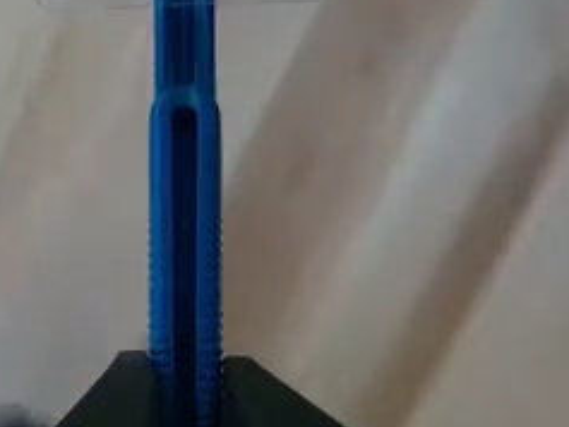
<question>Which is closest to the camera between the spot at <212, 418> and the spot at <279, 1>?</question>
<answer>Looks like the spot at <212, 418>.</answer>
<question>Estimate depth: the spot at <301, 41>.</question>
<answer>269 millimeters.</answer>
<question>How far is the spot at <130, 397> from where the picture was taken?</question>
<answer>Depth: 88 millimeters.</answer>
<question>distance camera the spot at <32, 313></question>
<answer>Close to 251 millimeters.</answer>
<question>Tell me the distance from the viewpoint to the spot at <565, 87>.</question>
<answer>It's about 275 millimeters away.</answer>
